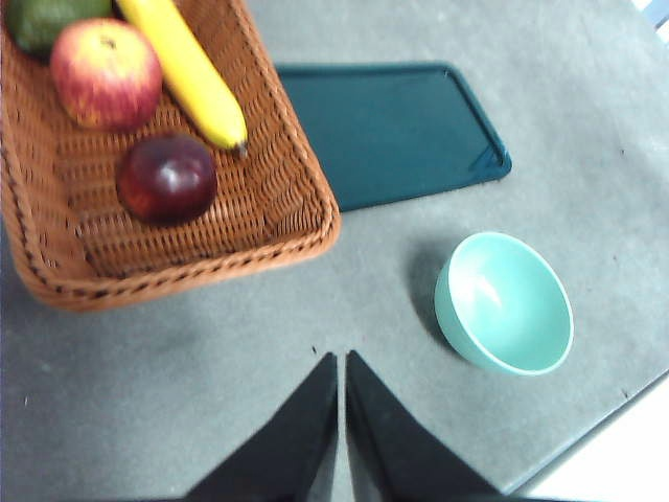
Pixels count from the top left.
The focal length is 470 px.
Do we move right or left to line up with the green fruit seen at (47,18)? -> left
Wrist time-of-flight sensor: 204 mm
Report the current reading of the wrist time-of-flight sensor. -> The wrist time-of-flight sensor reads 204 mm.
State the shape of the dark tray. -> Rectangular with rounded corners
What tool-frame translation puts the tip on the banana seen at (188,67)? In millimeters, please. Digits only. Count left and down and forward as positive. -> 116, -75, 277
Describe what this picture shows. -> A brown woven basket of fruit sits on a gray surface near a dark flat tray and a teal bowl or cup, with a dark gripper at the bottom edge.
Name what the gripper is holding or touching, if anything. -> Nothing
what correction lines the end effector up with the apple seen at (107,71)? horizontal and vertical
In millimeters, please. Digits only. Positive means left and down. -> 150, -72
